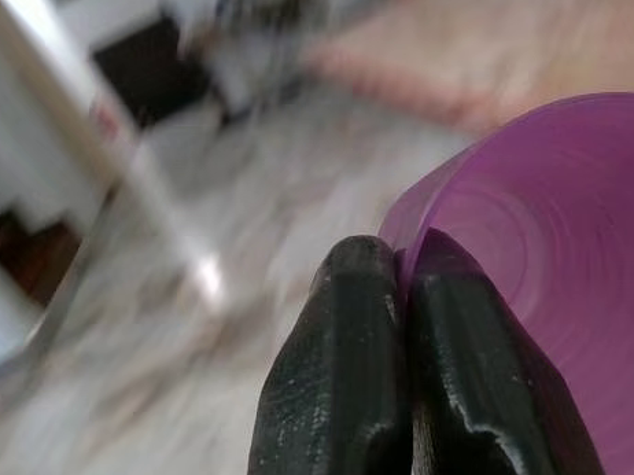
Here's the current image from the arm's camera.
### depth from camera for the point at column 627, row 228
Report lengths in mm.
Roughly 121 mm.

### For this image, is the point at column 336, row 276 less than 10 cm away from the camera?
yes

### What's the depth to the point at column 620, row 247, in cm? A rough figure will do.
Depth: 12 cm.

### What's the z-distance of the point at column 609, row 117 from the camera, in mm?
Depth: 91 mm.

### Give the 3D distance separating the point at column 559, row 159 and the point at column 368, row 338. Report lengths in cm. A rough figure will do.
8 cm

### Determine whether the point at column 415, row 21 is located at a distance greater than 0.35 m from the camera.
yes

